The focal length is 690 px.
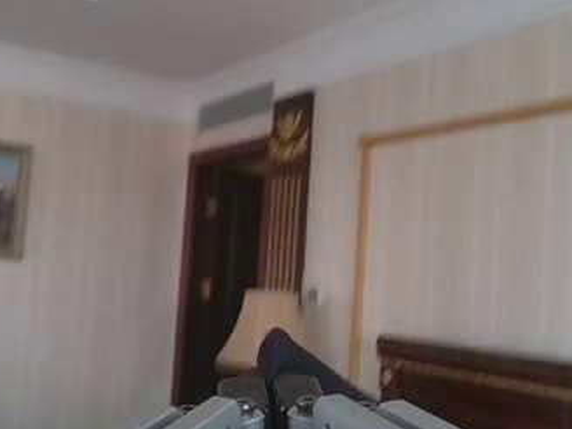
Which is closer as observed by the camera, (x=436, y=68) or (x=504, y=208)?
(x=504, y=208)

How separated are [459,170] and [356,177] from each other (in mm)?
524

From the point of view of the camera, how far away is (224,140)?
3800 mm

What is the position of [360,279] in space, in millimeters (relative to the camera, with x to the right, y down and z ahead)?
(293, 265, 2804)

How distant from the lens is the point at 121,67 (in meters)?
3.77

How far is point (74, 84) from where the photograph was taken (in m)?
3.71

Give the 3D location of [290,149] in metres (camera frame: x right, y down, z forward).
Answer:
(0.015, -0.306, 3.256)

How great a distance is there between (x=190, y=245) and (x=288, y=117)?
1.07 m

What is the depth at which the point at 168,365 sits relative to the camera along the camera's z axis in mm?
3967

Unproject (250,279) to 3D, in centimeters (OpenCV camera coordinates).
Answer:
(-20.0, 35.9, 376.2)

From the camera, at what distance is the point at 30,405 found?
347.4cm

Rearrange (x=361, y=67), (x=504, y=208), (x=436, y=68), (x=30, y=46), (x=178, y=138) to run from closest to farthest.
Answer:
(x=504, y=208), (x=436, y=68), (x=361, y=67), (x=30, y=46), (x=178, y=138)

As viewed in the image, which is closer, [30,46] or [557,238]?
[557,238]

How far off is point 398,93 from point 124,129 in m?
1.76

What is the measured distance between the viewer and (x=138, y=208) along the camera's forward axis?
3.91 metres

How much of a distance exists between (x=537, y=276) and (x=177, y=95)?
2.54 metres

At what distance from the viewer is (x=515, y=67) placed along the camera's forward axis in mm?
2351

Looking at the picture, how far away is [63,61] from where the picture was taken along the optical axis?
12.083 feet

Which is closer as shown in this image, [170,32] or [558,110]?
[558,110]

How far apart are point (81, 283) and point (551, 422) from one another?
2.51m

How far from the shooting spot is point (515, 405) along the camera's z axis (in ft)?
7.02

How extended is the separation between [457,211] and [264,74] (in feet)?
4.74

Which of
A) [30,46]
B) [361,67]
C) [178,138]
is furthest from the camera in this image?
[178,138]
